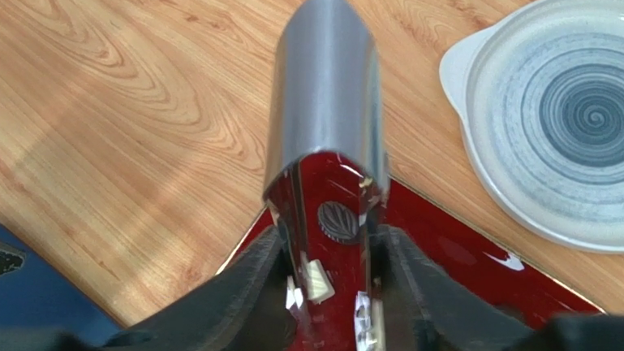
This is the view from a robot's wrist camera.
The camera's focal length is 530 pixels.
i need to know: does the dark chocolate @ <340, 218> go farther from the camera or closer to the camera when it's moved to the swirl-patterned plate @ <612, 120>?
Answer: farther
The swirl-patterned plate @ <612, 120> is the destination. Which way should the dark chocolate @ <340, 218> be pushed: left or right?
Answer: right
Moving the swirl-patterned plate @ <612, 120> toward the dark chocolate @ <340, 218>: up or down, as seen in the picture?
Answer: down
